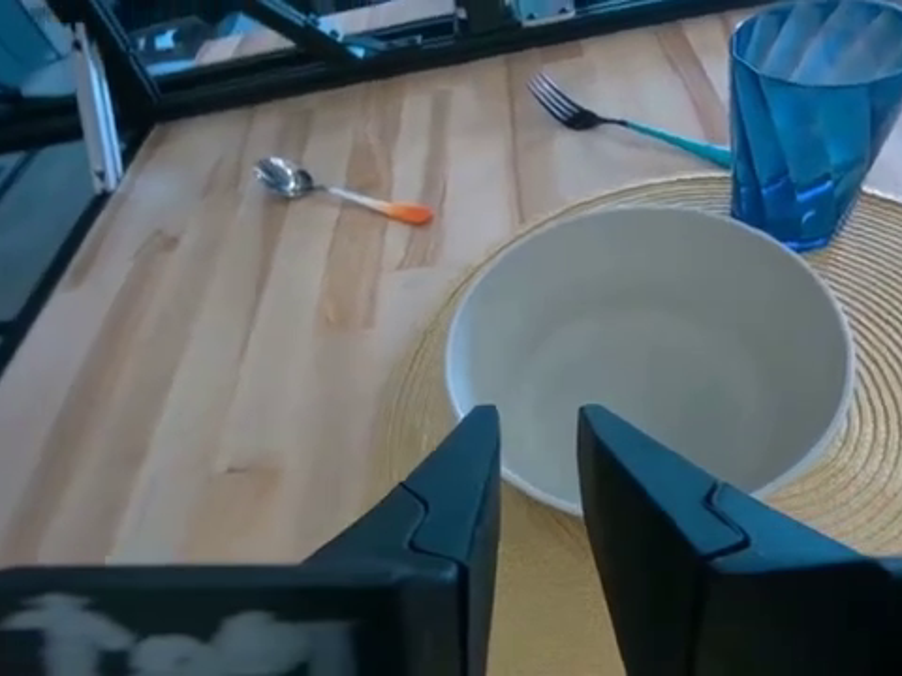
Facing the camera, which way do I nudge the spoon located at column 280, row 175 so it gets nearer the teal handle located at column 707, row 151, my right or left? left
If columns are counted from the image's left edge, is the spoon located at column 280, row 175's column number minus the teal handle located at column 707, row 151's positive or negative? negative
